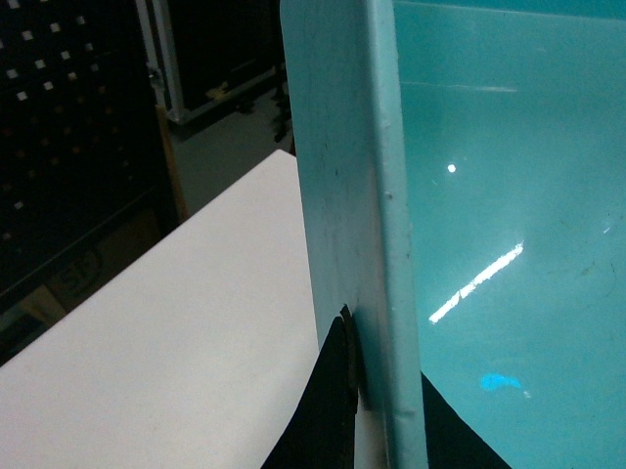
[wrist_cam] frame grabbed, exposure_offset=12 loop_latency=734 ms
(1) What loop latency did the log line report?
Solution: The loop latency was 734 ms.
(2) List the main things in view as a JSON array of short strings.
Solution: ["teal panel with a rounded edge", "white flat surface", "dark gripper fingers", "black panel with rows of light squares", "dark case with metal edging", "grey floor"]
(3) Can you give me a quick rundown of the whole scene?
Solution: A glossy teal object fills the right side of the frame, very close to the camera, with pointed dark gripper fingers at the bottom. Behind it is a plain white surface, with a black panel dotted with light squares and a metal-edged dark case in the dim background.
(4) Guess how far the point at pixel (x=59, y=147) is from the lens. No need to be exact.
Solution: The point at pixel (x=59, y=147) sits about 63 centimetres away.
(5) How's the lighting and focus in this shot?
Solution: Dim, a bit soft and grainy, with some glare.
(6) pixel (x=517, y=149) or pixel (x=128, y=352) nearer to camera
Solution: Should be pixel (x=517, y=149).
